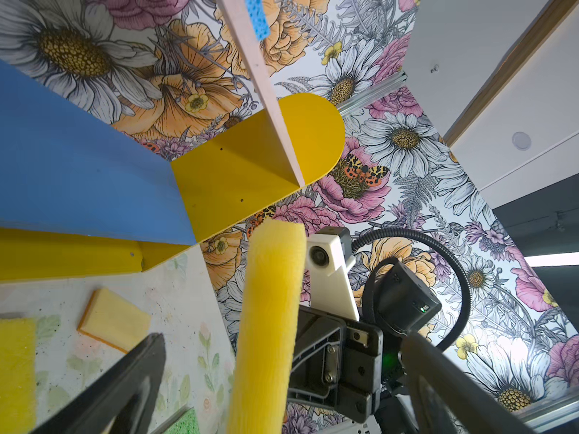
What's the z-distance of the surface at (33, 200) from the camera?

24.2cm.

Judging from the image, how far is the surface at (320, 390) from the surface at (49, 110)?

43.7cm.

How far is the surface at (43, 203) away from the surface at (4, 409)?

20.7cm.

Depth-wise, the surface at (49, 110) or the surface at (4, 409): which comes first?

The surface at (4, 409).

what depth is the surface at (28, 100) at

28.2cm.

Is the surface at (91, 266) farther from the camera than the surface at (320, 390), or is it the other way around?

The surface at (91, 266).

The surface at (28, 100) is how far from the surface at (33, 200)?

13.3cm.

